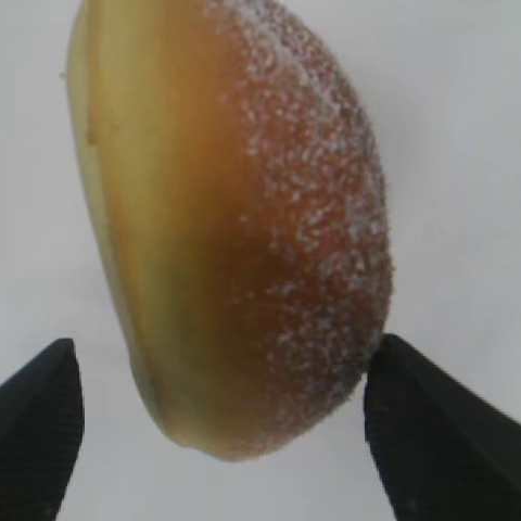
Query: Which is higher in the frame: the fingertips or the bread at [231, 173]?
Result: the bread at [231, 173]
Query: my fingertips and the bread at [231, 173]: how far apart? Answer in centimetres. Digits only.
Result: 5.1
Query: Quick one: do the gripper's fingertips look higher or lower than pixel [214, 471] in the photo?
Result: higher
